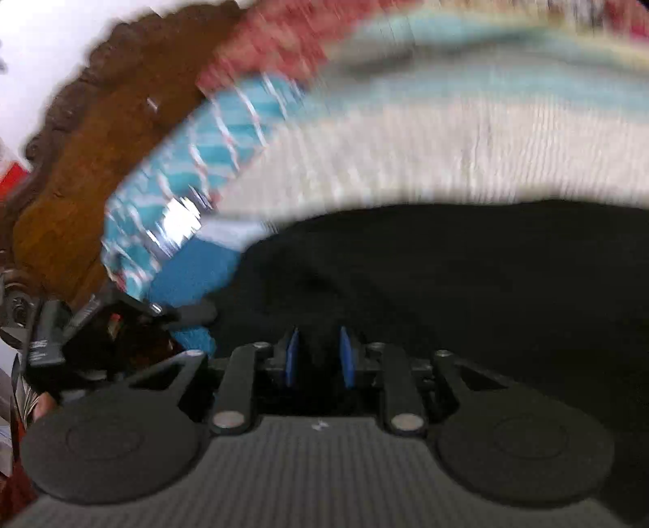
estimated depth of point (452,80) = 373 mm
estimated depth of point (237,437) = 52 mm
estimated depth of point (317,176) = 389 mm
